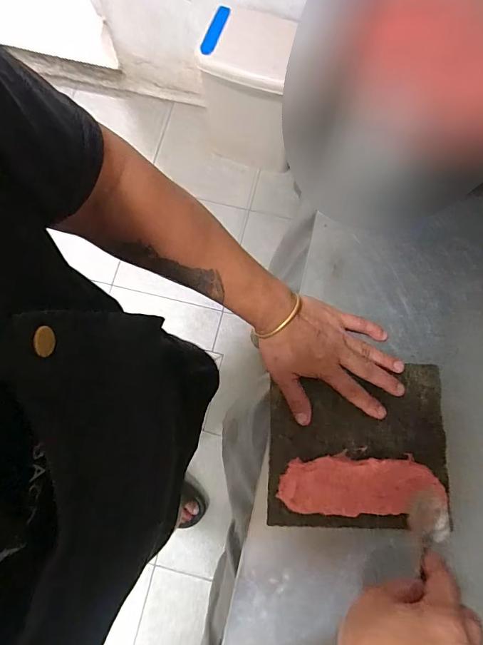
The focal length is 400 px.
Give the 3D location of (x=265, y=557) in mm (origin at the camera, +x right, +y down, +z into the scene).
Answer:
(26, 256, 434)

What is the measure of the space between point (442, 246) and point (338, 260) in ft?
0.46

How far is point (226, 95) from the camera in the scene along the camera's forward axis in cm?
140.1

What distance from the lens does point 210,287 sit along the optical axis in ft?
1.32

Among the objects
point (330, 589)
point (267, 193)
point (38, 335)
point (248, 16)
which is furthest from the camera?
point (267, 193)

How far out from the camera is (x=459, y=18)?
1.00 meters

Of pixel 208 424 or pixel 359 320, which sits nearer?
pixel 359 320

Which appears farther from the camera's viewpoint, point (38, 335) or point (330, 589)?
point (330, 589)

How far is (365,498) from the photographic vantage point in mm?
436

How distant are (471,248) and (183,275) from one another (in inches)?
15.37

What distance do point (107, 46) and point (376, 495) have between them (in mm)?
1682

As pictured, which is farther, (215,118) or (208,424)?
(215,118)

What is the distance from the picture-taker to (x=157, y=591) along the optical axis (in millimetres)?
1105

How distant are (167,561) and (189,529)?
0.331ft

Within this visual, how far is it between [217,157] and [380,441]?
4.421 ft

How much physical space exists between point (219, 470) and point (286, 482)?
2.737 ft

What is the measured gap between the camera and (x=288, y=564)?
1.419 ft

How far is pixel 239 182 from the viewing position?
1520mm

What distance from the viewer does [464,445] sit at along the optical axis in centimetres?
46.4

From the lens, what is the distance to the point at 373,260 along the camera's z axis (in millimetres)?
521

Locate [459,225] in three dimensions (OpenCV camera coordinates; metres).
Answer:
(0.293, -0.131, 0.535)

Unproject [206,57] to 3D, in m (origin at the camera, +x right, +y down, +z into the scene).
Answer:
(-0.096, -0.719, 1.079)

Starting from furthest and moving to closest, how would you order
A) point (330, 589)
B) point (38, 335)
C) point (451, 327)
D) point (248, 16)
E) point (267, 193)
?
1. point (267, 193)
2. point (248, 16)
3. point (451, 327)
4. point (330, 589)
5. point (38, 335)
